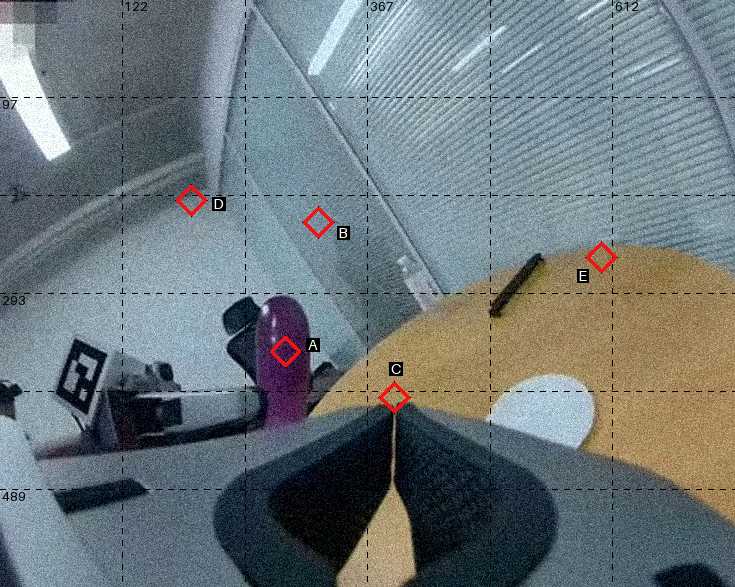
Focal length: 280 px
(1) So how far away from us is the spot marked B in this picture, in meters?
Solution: 1.612m
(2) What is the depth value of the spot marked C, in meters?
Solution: 0.617m
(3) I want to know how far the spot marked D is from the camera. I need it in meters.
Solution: 2.694m
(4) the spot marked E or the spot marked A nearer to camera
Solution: the spot marked A
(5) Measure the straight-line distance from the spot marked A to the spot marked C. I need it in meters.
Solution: 0.459m
